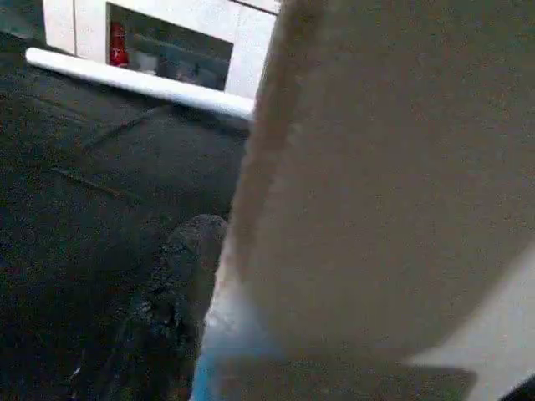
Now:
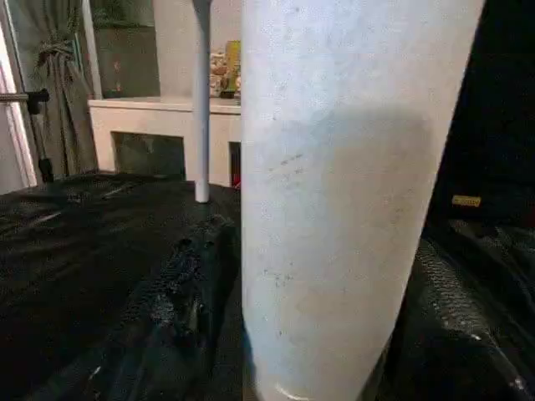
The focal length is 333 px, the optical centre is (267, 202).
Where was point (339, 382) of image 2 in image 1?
out of view
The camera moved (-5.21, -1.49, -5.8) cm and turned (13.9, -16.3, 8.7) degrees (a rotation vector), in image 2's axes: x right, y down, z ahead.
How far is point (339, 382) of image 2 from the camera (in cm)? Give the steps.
Same point in image 1: out of view, so can't triangulate
Estimated depth ≈ 7.4 cm
